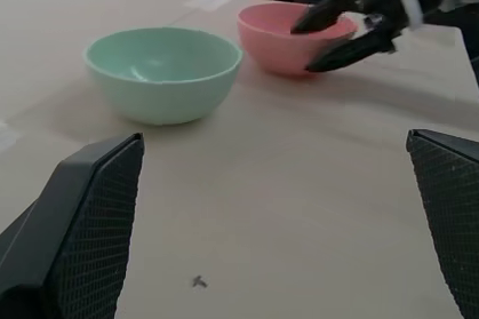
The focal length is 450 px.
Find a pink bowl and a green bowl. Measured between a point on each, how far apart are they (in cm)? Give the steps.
Pink bowl: at (297, 50), depth ≈ 46.1 cm
Green bowl: at (183, 71), depth ≈ 46.0 cm
Offset across the image ≈ 11.8 cm
Depth offset = 46.1 − 46.0 = 0.1 cm
Straight-line distance = √(offset across the image² + depth offset²) = √(11.8² + 0.1²) = 11.8 cm
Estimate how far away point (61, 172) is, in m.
0.077
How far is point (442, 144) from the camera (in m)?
0.090
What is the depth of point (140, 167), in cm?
10.3
